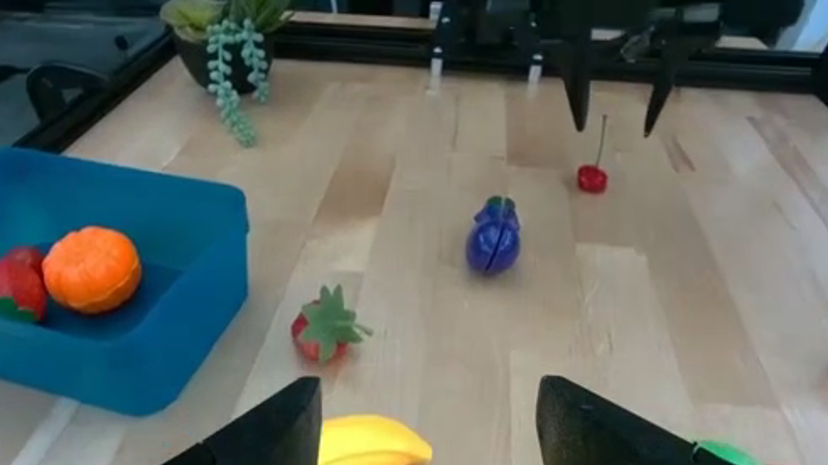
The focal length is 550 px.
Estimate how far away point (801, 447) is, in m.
0.26
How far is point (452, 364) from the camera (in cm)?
30.0
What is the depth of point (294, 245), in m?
0.38
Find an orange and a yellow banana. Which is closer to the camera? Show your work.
Orange: at (91, 267), depth ≈ 30.3 cm
Yellow banana: at (371, 445), depth ≈ 23.0 cm
Depths: 23.0 < 30.3
Closer: yellow banana
